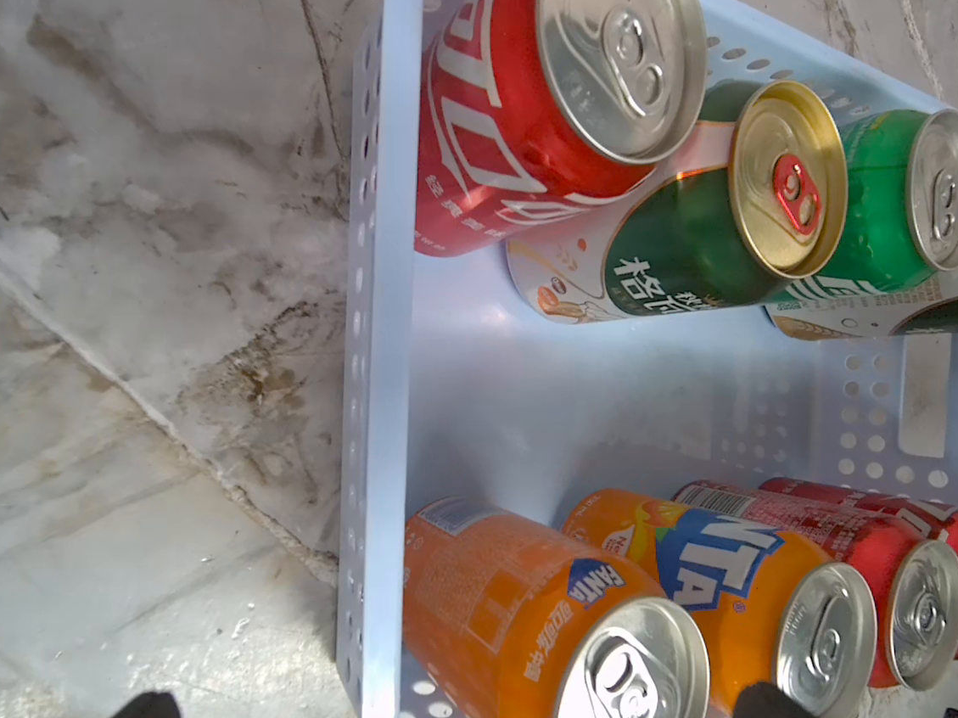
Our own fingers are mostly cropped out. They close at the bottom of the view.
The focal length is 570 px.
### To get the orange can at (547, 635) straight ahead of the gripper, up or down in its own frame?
Down

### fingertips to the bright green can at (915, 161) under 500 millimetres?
Yes

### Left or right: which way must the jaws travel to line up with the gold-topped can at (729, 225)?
Right

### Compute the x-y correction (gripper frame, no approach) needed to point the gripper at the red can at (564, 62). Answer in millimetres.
Right: 25 millimetres; up: 92 millimetres

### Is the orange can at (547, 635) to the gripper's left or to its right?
Right

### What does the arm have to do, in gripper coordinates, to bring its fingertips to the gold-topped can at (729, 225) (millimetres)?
Right: 78 millimetres; up: 54 millimetres; forward: 103 millimetres

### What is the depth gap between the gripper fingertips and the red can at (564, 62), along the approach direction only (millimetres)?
About 88 millimetres

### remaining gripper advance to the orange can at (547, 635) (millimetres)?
About 44 millimetres

